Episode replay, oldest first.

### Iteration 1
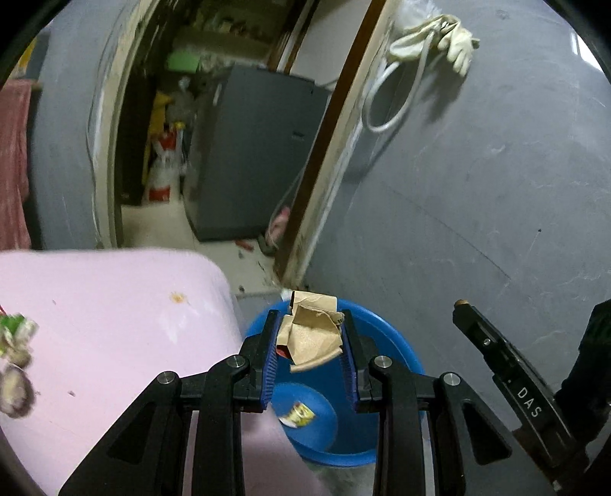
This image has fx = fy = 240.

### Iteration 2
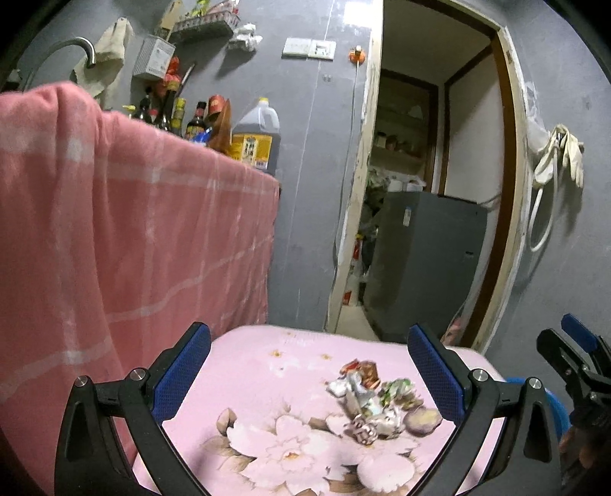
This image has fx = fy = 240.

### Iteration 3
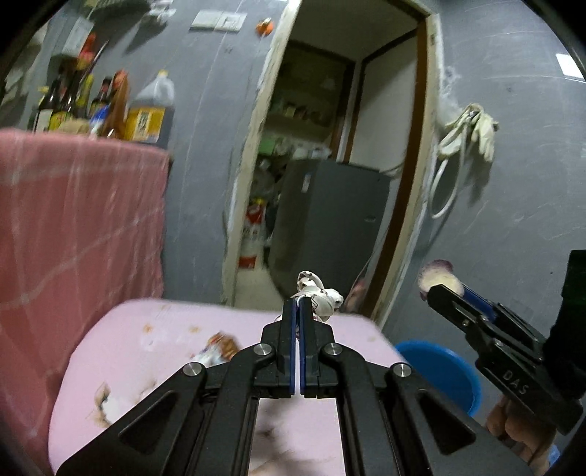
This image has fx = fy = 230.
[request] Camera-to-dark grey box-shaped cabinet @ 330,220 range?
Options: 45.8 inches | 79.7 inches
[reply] 45.8 inches
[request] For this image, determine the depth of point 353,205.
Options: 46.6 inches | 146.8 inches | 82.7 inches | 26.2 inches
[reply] 46.6 inches
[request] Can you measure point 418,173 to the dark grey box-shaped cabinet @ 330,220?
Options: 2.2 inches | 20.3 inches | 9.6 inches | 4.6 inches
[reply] 20.3 inches
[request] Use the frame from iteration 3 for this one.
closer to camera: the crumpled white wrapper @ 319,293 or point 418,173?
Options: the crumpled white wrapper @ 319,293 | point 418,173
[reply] the crumpled white wrapper @ 319,293
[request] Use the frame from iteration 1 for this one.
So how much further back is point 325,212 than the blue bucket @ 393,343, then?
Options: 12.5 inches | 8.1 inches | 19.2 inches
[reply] 19.2 inches
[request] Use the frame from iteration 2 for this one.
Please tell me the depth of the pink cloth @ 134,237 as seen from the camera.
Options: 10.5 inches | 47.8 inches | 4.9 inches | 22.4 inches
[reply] 4.9 inches
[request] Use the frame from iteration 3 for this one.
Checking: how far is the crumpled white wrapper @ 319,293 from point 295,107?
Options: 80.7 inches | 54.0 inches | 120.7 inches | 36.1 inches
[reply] 80.7 inches
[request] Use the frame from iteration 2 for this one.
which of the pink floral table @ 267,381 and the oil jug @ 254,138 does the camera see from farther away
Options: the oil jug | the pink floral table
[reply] the oil jug
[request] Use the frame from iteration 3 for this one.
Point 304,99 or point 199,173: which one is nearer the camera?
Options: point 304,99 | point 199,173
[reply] point 199,173
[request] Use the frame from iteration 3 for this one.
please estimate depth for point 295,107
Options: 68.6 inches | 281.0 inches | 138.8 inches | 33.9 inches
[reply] 68.6 inches
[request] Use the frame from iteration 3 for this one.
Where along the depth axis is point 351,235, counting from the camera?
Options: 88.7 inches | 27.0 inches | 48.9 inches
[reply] 48.9 inches
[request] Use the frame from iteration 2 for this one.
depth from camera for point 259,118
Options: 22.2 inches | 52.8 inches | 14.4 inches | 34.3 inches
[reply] 22.2 inches
